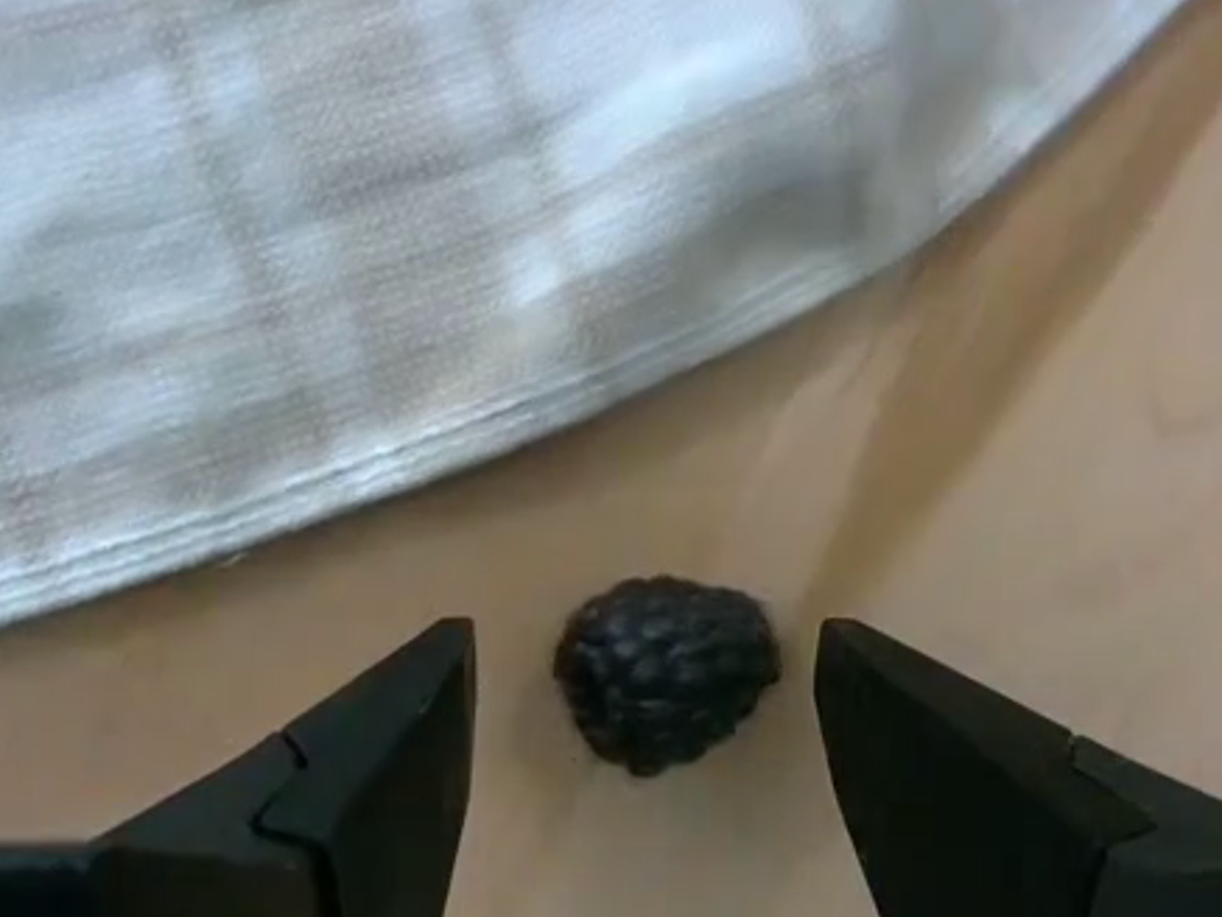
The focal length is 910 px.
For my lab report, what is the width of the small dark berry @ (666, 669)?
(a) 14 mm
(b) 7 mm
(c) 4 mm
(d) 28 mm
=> (d)
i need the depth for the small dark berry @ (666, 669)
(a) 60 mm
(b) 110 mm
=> (b)
